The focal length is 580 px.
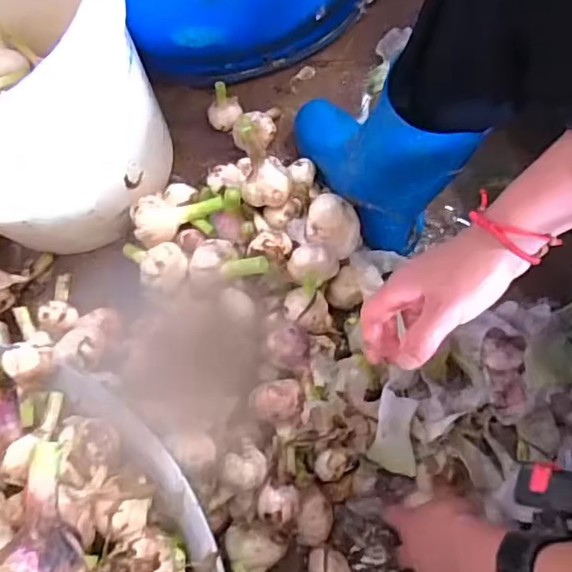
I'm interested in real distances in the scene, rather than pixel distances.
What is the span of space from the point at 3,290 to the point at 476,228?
548mm

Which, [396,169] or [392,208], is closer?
[396,169]

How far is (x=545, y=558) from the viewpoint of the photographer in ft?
1.305

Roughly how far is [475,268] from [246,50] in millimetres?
526

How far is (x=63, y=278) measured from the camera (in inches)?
28.14

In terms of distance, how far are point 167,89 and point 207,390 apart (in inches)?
16.55

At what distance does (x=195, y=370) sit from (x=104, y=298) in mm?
210

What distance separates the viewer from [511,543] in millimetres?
415

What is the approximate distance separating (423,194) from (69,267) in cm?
44.9

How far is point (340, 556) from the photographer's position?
611mm

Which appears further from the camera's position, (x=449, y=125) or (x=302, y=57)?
(x=302, y=57)

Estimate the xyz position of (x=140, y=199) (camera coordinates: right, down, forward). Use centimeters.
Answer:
(-17.2, -10.9, 67.4)

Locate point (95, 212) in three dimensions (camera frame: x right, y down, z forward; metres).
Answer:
(-0.213, -0.088, 0.636)

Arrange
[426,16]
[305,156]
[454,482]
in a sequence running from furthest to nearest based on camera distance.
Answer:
[305,156], [454,482], [426,16]

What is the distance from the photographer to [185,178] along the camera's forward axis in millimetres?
758

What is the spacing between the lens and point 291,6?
0.702 m

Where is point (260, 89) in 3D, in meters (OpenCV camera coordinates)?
(-0.036, -0.283, 0.782)

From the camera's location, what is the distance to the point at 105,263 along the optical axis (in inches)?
29.70

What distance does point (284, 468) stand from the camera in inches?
23.05

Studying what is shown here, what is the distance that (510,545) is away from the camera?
0.415 m

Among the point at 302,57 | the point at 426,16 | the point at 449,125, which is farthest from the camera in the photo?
the point at 302,57

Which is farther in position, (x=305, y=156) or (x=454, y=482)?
(x=305, y=156)

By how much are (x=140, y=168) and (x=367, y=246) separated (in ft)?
0.924
